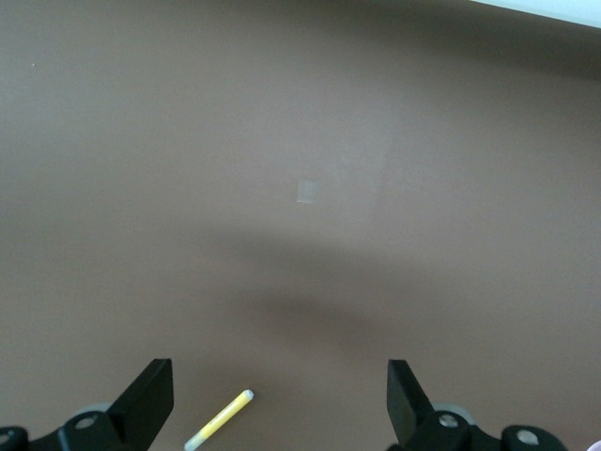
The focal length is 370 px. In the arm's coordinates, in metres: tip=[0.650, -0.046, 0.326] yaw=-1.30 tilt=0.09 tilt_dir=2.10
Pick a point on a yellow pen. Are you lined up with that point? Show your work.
Yellow pen: pixel (219, 419)
Where the gripper would land: (318, 248)
Offset right in the image ≈ -0.145 m
Offset up in the image ≈ -0.247 m
Image right, in the arm's axes = (cos(yaw), sin(yaw)) = (cos(-1.30), sin(-1.30)) = (0.267, -0.964)
Image up, in the arm's axes = (-sin(yaw), cos(yaw)) = (0.964, 0.267)
Move = offset right × image right + offset up × image up = -0.145 × (0.267, -0.964) + (-0.247) × (0.964, 0.267) = (-0.277, 0.074) m
New position = tip + move = (0.650, -0.046) + (-0.277, 0.074) = (0.373, 0.028) m
Length of the move = √((-0.277)² + 0.074²) = 0.287 m
Lined up (within 0.02 m)? 0.287 ≥ 0.02, so no
